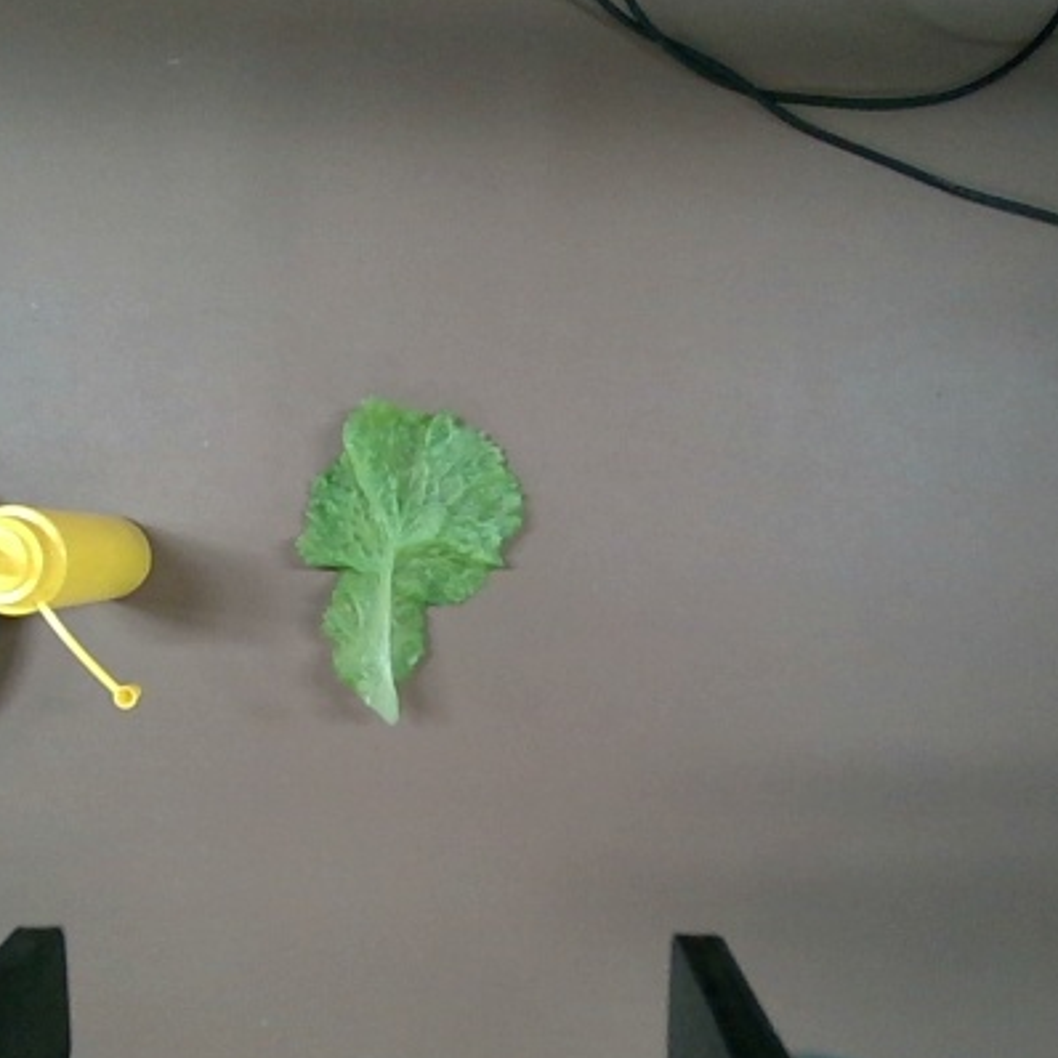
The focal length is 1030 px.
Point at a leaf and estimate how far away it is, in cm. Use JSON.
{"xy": [418, 506], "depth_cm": 56.8}
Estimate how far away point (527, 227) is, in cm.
57.5
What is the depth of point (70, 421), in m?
0.581
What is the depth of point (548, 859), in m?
0.596
